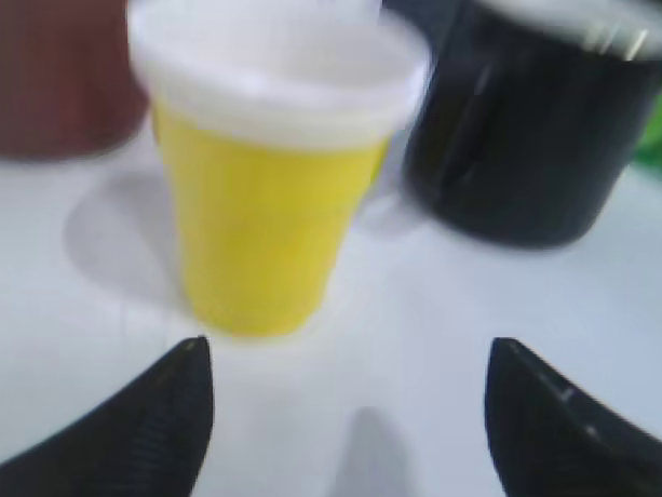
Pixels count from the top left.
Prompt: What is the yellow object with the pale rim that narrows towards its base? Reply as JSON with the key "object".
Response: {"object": "cup"}

Prompt: Compare the depth of the surface at (507, 456) and the surface at (592, 88). Which is farther?
Response: the surface at (592, 88)

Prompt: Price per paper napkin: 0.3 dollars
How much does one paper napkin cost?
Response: 0.3 dollars

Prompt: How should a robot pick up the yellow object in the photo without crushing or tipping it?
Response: Grip it gently around its sides and keep it upright while lifting.

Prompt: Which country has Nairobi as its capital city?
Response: Nairobi is the capital of Kenya.

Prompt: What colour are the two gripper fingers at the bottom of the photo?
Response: Black

Prompt: Which has the larger depth value, the black mug located at (530, 133) or the yellow cup located at (272, 218)?
Response: the black mug

